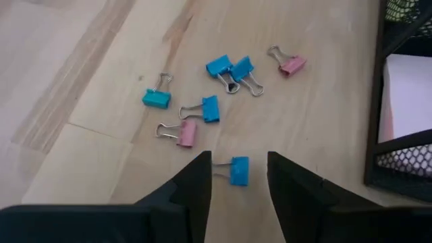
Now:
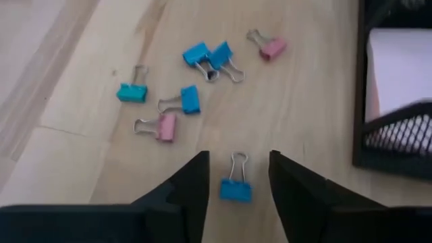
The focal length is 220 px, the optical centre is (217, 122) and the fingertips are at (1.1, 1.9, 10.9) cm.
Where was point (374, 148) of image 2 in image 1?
[386, 169]
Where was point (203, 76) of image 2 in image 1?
[224, 88]
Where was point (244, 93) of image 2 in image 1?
[262, 106]
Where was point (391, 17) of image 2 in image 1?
[409, 45]
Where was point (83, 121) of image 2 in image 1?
[109, 122]
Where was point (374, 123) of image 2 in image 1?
[388, 144]
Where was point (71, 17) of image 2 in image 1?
[104, 24]
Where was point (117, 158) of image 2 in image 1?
[138, 160]
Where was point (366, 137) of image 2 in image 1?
[379, 158]
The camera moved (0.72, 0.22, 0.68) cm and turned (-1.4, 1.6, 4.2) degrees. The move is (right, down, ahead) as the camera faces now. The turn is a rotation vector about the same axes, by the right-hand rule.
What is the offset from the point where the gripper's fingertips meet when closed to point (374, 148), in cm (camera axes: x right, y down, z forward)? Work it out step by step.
In image 1: (386, 169)
Lens distortion: small
With the camera's turn undone = (386, 169) rotated by (1.4, -1.6, -4.2) degrees = (378, 151)
Parallax in x = 378 - 374 = 4 px, too small to triangulate
Depth ~ 10.7 cm
Right of the camera ~ 7.8 cm
Down from the camera ~ 1.3 cm
From the fingertips = (right, down, depth) - fingertips = (7.8, 1.3, 10.7) - (1.1, 1.9, 10.9) = (6.7, -0.6, -0.2) cm
Would closing now pinch that exact spot? no
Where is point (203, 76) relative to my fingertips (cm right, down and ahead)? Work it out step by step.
In image 1: (224, 88)
Lens distortion: small
With the camera's turn undone = (224, 88) rotated by (1.4, -1.6, -4.2) degrees = (215, 82)
Parallax in x = 215 - 203 = 12 px
Pixels from centre = 215 - 217 = -2 px
Depth = (focal length * move right - pixels from centre * move ahead) / parallax = (220 * 0.72 - (-2) * 0.68) / 12 = (158.4 - (-1.36)) / 12 = 159.76 / 12 = 13.3 cm
Right of the camera = (x - centre x) * depth / focal length = (203 - 217) * 13.3 / 220 = -0.8 cm
Down from the camera = (y - centre y) * depth / focal length = (76 - 122) * 13.3 / 220 = -2.8 cm
From the fingertips = (right, down, depth) - fingertips = (-0.8, -2.8, 13.3) - (1.1, 1.9, 10.9) = (-1.9, -4.7, 2.4) cm
Would closing now pinch that exact spot? no
